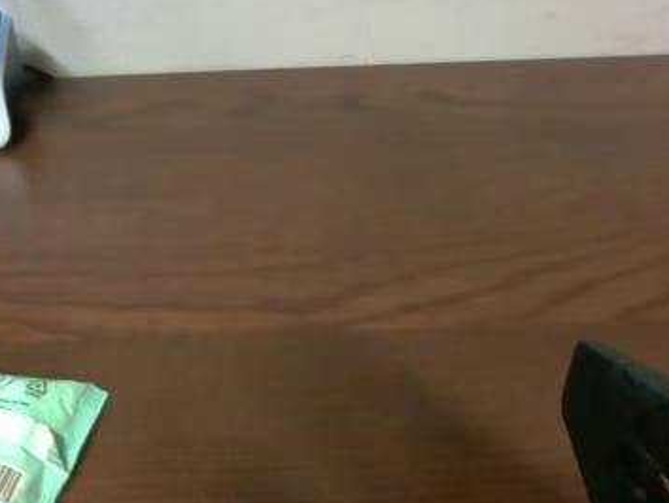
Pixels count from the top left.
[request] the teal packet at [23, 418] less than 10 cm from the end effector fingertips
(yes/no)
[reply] No
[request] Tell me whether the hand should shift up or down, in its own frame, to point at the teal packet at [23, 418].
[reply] Down
